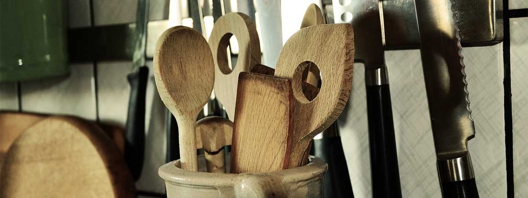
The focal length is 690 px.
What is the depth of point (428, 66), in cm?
84.1
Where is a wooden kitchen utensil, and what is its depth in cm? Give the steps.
Location: (333, 84)
Endpoints: (299, 165), (328, 24)
Size in the image = sqrt((328 - 299)^2 + (165 - 24)^2) = 144 px
Physical size ≈ 14.5 cm
Distance from the camera = focal length * physical size / size in the image = 690 * 14.5 / 144 = 69.5 cm
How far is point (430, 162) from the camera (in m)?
0.926
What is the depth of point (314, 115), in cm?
69.8
